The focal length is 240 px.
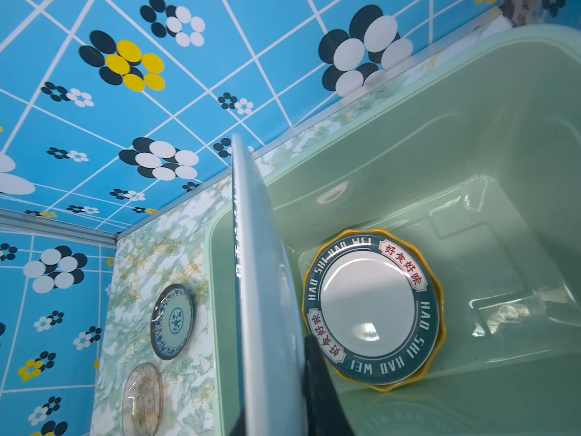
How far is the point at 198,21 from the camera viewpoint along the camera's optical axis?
355 millimetres

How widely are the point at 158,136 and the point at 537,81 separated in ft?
1.959

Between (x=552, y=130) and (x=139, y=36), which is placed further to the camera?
(x=139, y=36)

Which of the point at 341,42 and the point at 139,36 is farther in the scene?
the point at 341,42

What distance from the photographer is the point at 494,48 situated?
179 mm

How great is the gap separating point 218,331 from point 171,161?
48.3 centimetres

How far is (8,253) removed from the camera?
0.666 m

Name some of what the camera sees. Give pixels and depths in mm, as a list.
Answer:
- lettered plate [368,310]: 340 mm

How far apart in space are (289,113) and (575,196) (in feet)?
1.463

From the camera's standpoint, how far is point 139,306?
66.8 cm

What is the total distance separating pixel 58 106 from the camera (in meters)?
0.437

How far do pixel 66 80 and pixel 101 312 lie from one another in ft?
2.297

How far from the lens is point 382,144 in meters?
0.244

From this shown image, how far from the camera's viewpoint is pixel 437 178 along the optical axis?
31.3 cm

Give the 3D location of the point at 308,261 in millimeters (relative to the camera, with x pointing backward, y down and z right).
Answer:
(-426, 70, 32)

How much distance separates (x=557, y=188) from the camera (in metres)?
0.213

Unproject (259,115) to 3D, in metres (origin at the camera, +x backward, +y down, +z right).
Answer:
(-0.520, -0.209, -0.066)

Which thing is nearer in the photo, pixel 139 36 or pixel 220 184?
pixel 139 36
